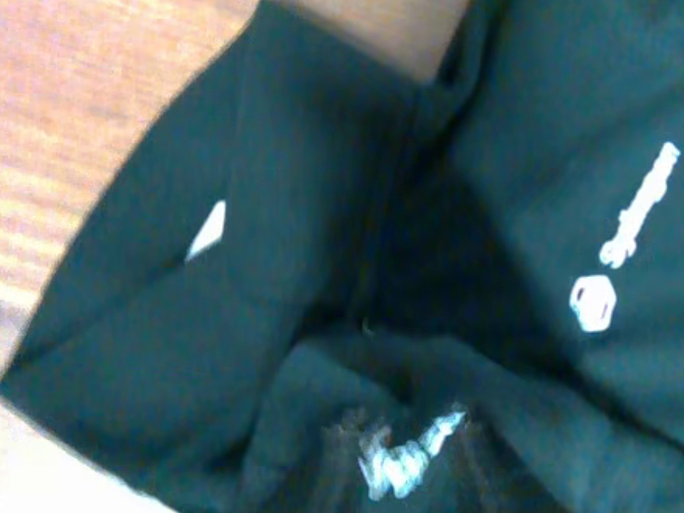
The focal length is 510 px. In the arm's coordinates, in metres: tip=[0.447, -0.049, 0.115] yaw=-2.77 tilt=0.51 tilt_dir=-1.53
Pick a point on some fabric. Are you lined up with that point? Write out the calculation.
Fabric: at (428, 199)
Where the gripper would land: (356, 340)
Error right in the picture ≈ 0.030 m
Error up in the picture ≈ 0.058 m
Picture right, in the arm's axes = (cos(yaw), sin(yaw)) = (cos(-2.77), sin(-2.77)) = (-0.932, -0.363)
Picture up, in the arm's axes = (-sin(yaw), cos(yaw)) = (0.363, -0.932)
Move = error right · picture right + error up · picture up = 0.030 · (-0.932, -0.363) + 0.058 · (0.363, -0.932) = (-0.007, -0.065) m
Target = tip + move = (0.447, -0.049) + (-0.007, -0.065) = (0.440, -0.114) m
Distance to move = √((-0.007)² + (-0.065)²) = 0.065 m
Lined up (within 0.02 m)? 0.065 ≥ 0.02, so no
